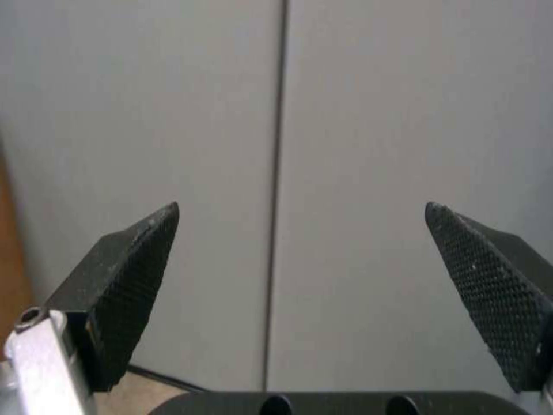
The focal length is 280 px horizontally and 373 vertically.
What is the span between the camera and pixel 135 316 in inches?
3.40

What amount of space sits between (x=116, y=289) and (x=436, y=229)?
0.114 metres

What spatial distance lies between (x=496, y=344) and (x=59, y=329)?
4.64 inches

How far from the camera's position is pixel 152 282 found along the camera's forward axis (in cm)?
9.7

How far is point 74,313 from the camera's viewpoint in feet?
0.218

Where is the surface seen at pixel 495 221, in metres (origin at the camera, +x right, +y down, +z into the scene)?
(0.225, 0.012, 0.285)

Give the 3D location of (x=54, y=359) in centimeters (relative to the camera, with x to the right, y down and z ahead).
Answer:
(-4.8, 2.5, 5.9)

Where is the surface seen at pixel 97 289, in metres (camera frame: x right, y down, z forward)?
(-0.047, 0.016, 0.072)

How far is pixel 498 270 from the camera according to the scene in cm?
7.9

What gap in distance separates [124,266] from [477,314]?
110 millimetres

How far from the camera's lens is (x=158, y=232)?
9.8cm

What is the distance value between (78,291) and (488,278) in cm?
11.6

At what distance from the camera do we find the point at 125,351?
82mm

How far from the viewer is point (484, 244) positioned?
8.5 cm

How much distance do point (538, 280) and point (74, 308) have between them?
0.117m

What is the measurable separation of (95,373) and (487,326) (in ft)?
0.371

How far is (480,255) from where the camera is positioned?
3.39 inches

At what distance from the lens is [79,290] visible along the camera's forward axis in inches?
2.84
